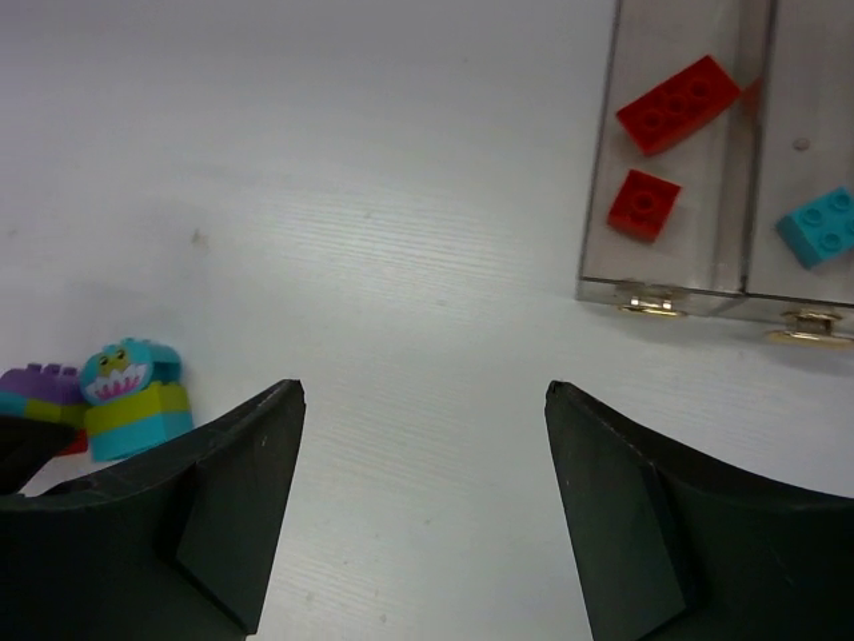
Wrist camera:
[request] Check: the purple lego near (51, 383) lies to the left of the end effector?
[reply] yep
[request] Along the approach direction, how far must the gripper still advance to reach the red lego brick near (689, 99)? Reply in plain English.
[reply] Along the gripper's pointing direction, the red lego brick near (689, 99) lies ahead of the fingertips by 21.8 cm.
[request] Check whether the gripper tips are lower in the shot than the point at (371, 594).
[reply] Nope.
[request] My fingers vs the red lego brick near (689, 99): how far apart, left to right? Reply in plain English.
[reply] Lining my fingers up with the red lego brick near (689, 99) takes a sideways move of 15.6 cm to the right.
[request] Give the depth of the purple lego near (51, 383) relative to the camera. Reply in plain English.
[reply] The purple lego near (51, 383) has a depth from the camera of 37.7 cm.
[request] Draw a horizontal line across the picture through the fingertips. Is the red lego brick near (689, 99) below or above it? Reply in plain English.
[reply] The red lego brick near (689, 99) appears above the fingertips in the picture.
